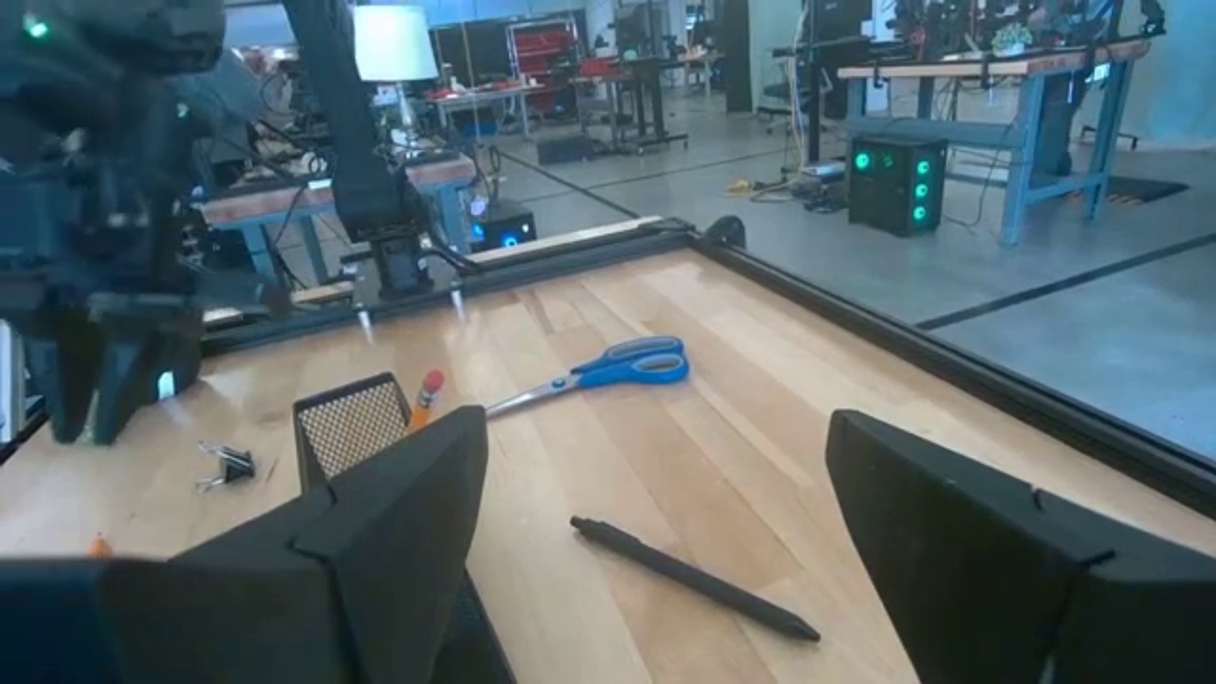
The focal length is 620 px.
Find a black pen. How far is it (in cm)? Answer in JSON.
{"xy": [597, 531], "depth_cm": 35.0}
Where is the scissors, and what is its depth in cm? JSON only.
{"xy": [643, 361], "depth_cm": 51.9}
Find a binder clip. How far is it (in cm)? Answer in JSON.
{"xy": [238, 468], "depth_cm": 45.8}
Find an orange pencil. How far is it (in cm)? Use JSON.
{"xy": [432, 382], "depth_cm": 55.8}
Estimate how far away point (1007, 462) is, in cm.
36.7
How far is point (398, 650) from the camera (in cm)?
7.0
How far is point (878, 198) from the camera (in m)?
3.329
